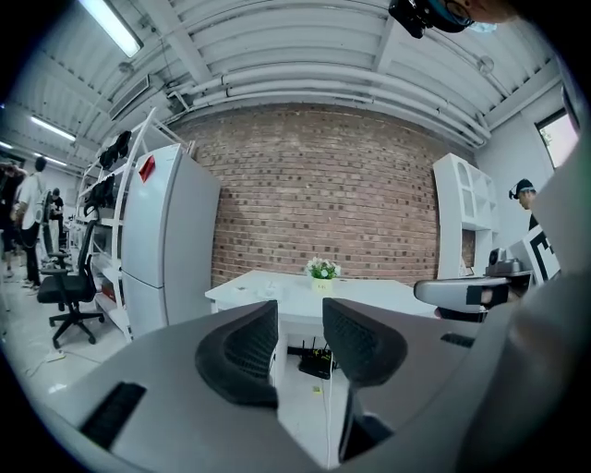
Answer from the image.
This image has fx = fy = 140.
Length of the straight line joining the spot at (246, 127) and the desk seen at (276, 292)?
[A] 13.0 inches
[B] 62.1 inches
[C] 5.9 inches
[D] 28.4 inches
B
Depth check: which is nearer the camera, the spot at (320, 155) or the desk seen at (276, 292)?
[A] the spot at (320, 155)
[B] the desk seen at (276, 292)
B
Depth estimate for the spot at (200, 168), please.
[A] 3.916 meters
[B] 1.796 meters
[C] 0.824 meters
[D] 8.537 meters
C
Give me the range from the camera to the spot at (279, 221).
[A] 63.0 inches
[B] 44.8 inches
B
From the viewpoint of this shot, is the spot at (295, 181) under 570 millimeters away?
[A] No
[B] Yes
A
